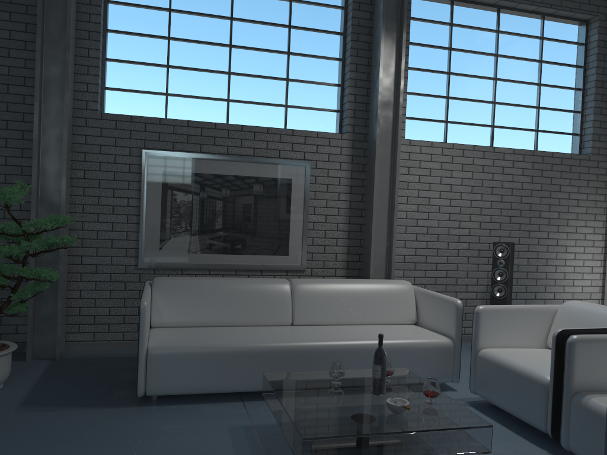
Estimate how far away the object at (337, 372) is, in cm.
290.2
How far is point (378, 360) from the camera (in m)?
2.724
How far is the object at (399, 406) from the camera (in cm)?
249.9
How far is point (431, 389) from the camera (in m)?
2.614
